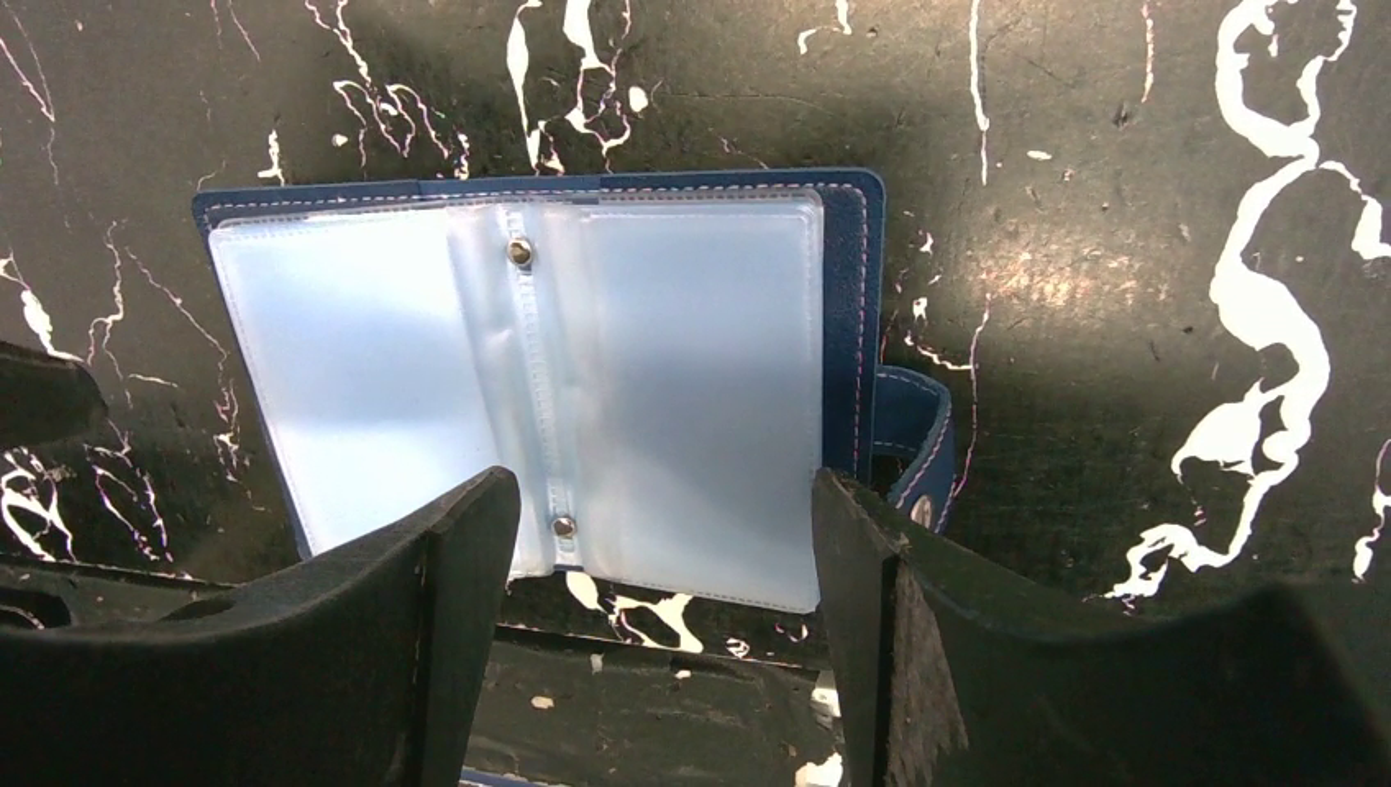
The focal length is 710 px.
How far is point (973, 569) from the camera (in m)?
0.090
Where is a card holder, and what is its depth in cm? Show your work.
Position in the image: (586, 336)
Edge pixels: (259, 405), (945, 394)
Size in pixels = √((945 - 259)² + (405 - 394)²) = 686 px
Actual size ≈ 16.3 cm
Distance from the camera = focal length × actual size / size in pixels = 710 × 16.3 / 686 = 16.9 cm
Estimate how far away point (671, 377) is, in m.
0.154
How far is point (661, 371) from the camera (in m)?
0.154
